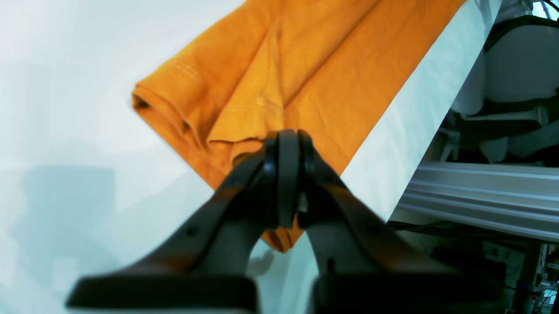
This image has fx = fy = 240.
**Question:** Find the aluminium rail. Give the pixel, then the depth in centimeters. Write 'can't see it' for anything that's not in the picture.
**Answer:** <480, 196>, 27 centimetres

**Question:** Order the point at <401, 89> and the point at <210, 237> by distance to the camera: which is closest?
**Answer:** the point at <210, 237>

